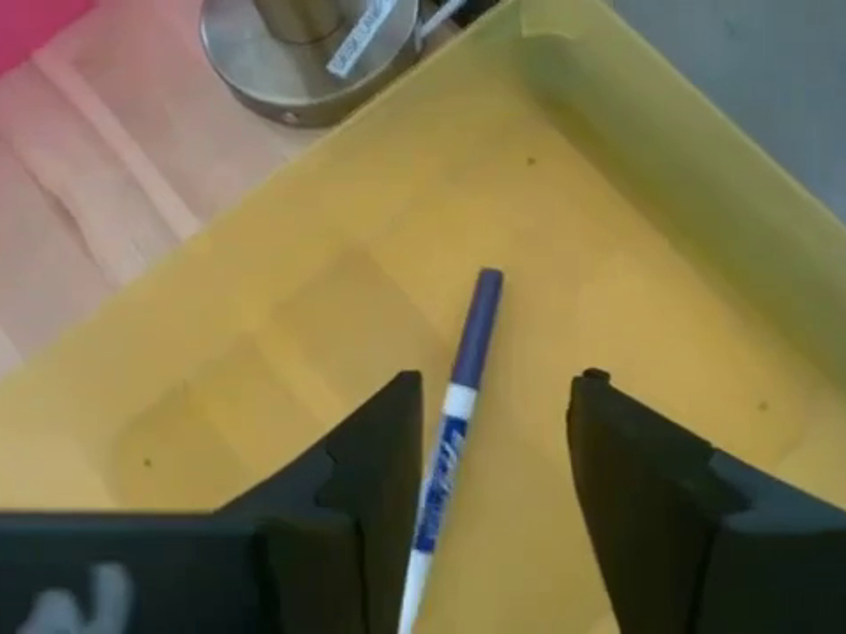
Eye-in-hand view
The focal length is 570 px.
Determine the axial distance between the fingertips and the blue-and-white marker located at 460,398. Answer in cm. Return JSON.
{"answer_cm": 9.5}
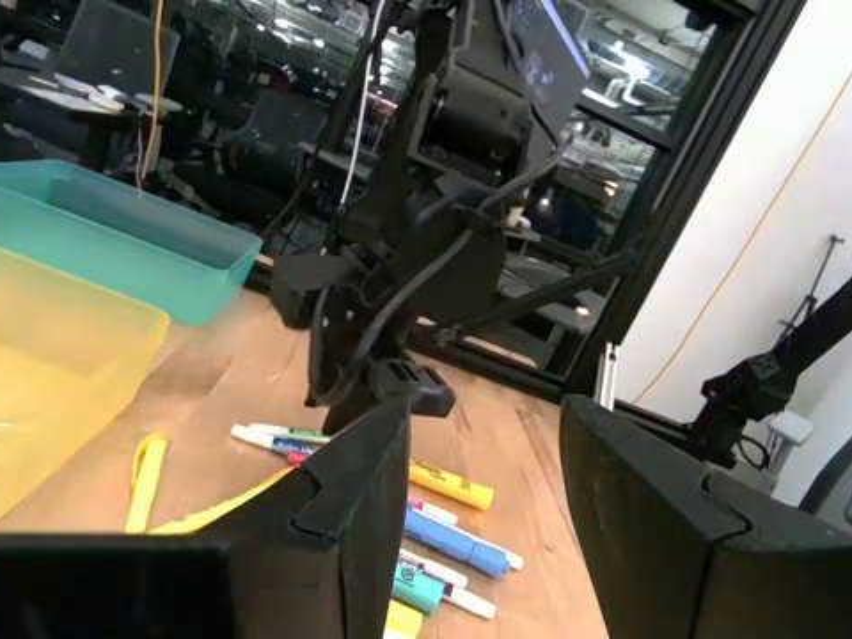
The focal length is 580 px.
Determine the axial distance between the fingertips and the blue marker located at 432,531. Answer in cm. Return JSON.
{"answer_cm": 23.1}
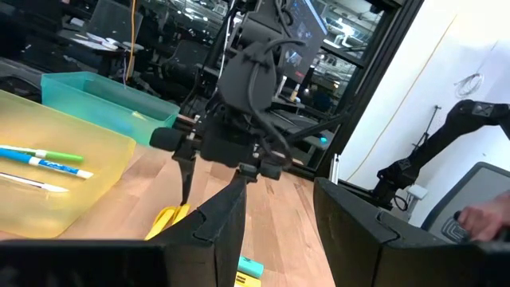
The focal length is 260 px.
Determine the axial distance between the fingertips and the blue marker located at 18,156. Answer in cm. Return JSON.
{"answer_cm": 22.7}
